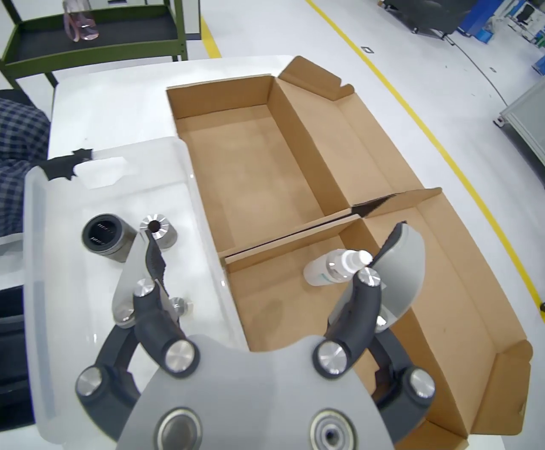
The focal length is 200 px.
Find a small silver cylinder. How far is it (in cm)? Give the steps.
Pixel: (158, 224)
Endpoints: (145, 216), (174, 243)
Span in the image = √((174 - 145)² + (243 - 216)²) = 40 px
Real span ≈ 5.6 cm
Depth = focal length × real span / span in the image = 200 × 5.6 / 40 = 28.0 cm
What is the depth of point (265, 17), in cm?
183.5
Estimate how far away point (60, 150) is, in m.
0.355
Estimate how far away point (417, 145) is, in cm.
144.1
